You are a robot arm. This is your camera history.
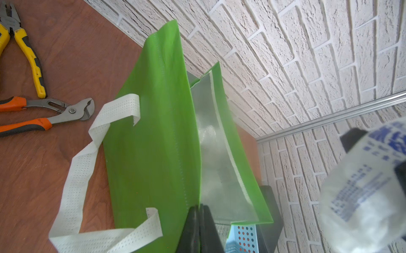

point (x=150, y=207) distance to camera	15.3 centimeters
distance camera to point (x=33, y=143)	23.8 centimeters
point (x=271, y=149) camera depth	90.1 centimeters
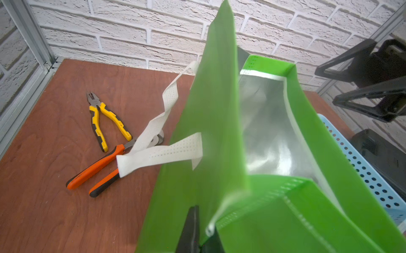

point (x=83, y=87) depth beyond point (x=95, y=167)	12.8 centimeters
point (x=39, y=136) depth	29.1 centimeters
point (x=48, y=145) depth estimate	28.6 centimeters
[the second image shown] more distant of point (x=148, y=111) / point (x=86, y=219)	point (x=148, y=111)
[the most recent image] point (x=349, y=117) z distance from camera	69.5 centimeters
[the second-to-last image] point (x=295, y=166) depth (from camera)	77.3 centimeters
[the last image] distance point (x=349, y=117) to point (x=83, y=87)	110.0 centimeters
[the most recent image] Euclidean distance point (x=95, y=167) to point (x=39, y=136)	14.6 centimeters
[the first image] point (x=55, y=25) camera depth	31.6 centimeters
